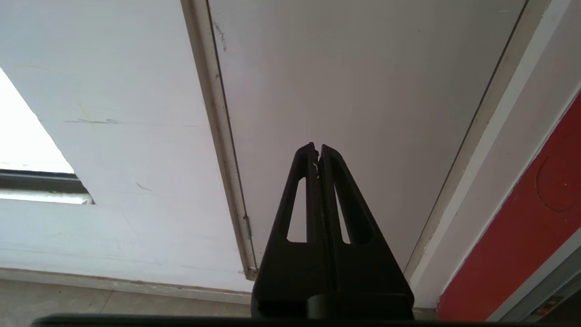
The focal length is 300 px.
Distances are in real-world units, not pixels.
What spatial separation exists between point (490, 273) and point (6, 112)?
128.5 centimetres

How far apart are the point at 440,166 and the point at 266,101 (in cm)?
41.7

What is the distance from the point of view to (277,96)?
600 mm

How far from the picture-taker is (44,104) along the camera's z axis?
0.64m

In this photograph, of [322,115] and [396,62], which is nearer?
[396,62]

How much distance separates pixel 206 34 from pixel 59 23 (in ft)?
0.84

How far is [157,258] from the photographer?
102.7 cm

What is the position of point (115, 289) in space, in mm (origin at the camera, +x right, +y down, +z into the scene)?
(-729, 504, 1201)

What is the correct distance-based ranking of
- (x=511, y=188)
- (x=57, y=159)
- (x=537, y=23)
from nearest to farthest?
(x=537, y=23)
(x=511, y=188)
(x=57, y=159)

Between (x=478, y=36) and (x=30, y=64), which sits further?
(x=30, y=64)

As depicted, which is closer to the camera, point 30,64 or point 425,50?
point 425,50

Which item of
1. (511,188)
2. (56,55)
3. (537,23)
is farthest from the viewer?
(511,188)

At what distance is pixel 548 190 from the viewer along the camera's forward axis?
0.54 meters

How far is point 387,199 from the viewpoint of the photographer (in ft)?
2.48

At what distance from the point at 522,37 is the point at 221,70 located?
52.1 centimetres

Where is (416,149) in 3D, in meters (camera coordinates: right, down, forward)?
(0.270, -0.036, 0.647)

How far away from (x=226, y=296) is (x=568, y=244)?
1034 mm

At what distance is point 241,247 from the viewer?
36.98 inches

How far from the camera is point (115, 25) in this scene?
20.06 inches

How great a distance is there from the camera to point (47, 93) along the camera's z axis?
617 mm

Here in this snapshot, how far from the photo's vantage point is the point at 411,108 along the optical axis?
585 mm

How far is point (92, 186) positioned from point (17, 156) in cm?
30.1

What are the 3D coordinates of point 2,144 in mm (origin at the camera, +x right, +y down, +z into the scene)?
(-842, -62, 851)
